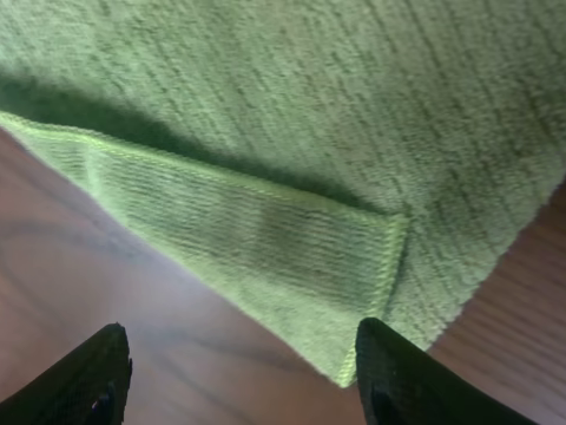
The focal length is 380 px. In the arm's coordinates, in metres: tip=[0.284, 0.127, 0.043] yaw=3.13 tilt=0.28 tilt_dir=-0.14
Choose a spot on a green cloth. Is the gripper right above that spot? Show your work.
Green cloth: pixel (330, 143)
Where the gripper would land: (262, 280)
Gap right in the picture ≈ 0.017 m
Gap up in the picture ≈ 0.043 m
Picture right, in the arm's axes = (cos(yaw), sin(yaw)) = (cos(3.13), sin(3.13)) = (-1.000, 0.012)
Picture up, in the arm's axes = (-sin(yaw), cos(yaw)) = (-0.012, -1.000)
Move = gap right × picture right + gap up × picture up = 0.017 × (-1.000, 0.012) + 0.043 × (-0.012, -1.000) = (-0.018, -0.043) m
Goal = tip + move = (0.284, 0.127) + (-0.018, -0.043) = (0.266, 0.084) m
Distance to move = √((-0.018)² + (-0.043)²) = 0.047 m
Lined up (within 0.02 m)? 0.047 ≥ 0.02, so no
